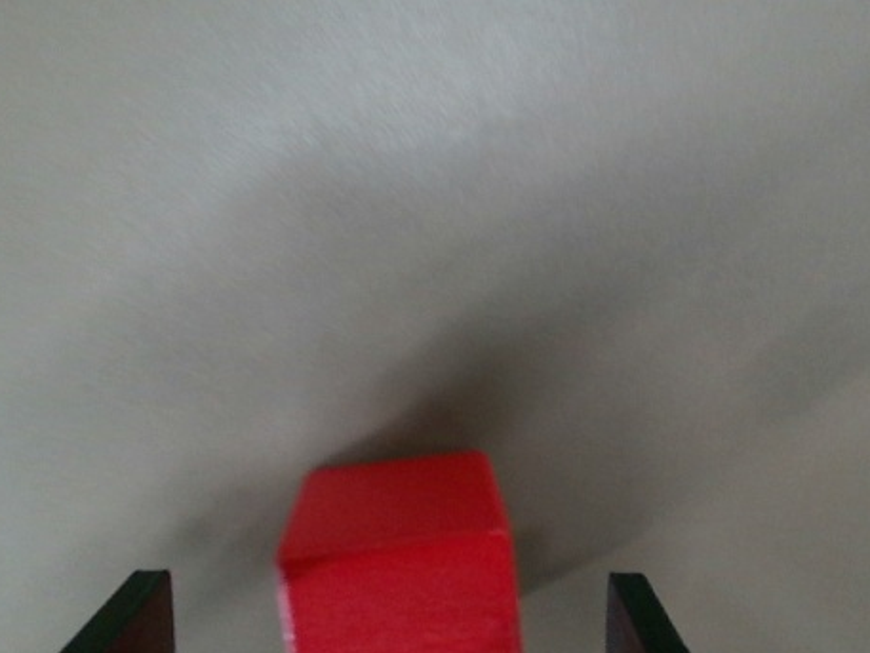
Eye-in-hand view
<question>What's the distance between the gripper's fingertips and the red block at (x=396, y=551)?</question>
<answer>My estimate: 2 cm.</answer>
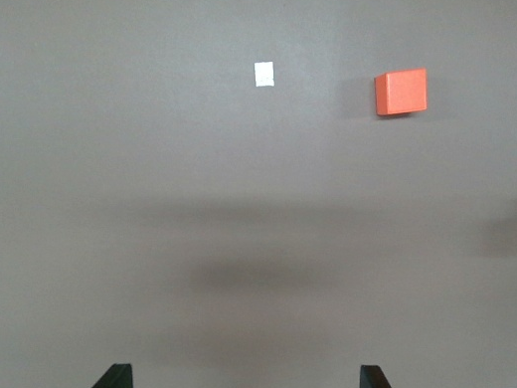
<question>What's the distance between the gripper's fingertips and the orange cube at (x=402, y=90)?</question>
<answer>My estimate: 42 cm.</answer>
